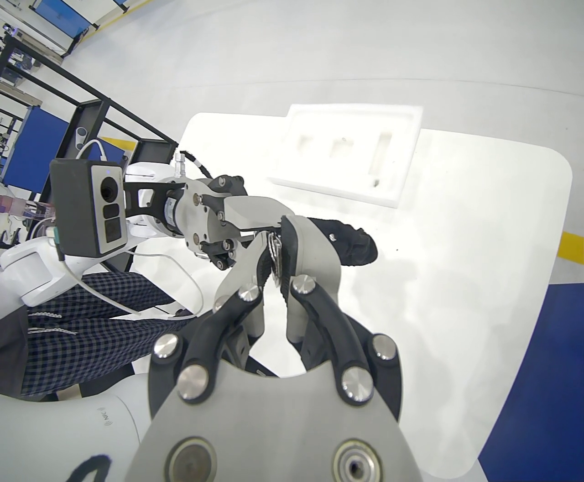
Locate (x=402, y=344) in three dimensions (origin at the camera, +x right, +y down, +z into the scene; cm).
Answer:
(21.8, 20.6, 37.9)

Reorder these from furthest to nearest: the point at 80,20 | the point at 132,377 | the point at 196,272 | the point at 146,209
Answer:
the point at 80,20, the point at 196,272, the point at 132,377, the point at 146,209

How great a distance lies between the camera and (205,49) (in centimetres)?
206.2

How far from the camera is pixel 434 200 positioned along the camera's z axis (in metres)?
0.406

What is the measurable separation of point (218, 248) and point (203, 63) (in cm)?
252.2

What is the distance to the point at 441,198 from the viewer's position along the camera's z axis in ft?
1.314

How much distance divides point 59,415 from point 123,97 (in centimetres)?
351.4

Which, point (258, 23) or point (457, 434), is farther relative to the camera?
point (258, 23)

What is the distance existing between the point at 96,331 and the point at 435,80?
1848mm

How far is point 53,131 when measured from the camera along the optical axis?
1.578 m

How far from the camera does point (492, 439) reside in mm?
293

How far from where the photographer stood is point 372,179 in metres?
0.431

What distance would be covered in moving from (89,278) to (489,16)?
228.1 cm

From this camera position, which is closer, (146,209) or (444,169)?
(146,209)

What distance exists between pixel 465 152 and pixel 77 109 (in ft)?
5.207

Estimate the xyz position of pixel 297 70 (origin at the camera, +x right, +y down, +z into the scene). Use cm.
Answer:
(10.9, -111.2, 147.2)

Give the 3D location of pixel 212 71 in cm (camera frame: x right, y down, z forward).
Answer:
(-63.0, -144.2, 192.2)

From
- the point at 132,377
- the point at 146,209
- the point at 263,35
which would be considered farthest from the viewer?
the point at 263,35

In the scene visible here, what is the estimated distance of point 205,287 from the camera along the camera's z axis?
23.49 inches

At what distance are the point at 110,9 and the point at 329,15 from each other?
4757 millimetres

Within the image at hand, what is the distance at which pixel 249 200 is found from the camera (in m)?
0.178

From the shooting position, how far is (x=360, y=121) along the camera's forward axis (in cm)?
46.5

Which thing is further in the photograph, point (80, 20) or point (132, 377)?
point (80, 20)
